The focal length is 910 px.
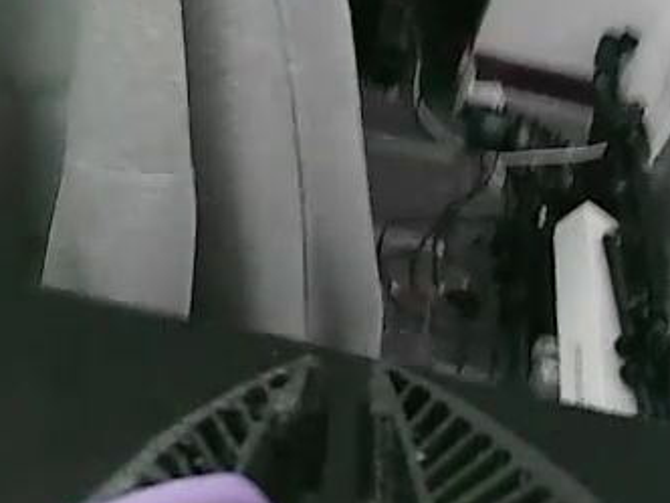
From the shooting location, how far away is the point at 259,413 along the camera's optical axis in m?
0.118

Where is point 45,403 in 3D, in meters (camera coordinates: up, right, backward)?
(-0.051, -0.098, -0.325)

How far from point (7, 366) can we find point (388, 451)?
245mm

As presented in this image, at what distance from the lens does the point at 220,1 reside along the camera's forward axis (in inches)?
17.74

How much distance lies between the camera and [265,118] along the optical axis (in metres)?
0.485

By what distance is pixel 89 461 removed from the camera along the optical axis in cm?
31.3

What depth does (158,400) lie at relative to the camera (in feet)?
1.081

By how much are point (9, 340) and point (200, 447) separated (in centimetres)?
24.8

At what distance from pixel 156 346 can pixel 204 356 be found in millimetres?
18

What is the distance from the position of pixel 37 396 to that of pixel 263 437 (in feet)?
0.766

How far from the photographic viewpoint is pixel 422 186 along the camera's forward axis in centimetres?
135.5

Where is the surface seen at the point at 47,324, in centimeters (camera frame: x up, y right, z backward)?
(-2.6, -10.4, -34.4)

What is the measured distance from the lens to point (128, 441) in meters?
0.319

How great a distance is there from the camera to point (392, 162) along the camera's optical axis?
4.533 ft

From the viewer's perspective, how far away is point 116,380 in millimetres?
333

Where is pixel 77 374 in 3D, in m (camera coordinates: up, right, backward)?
(-0.043, -0.090, -0.333)
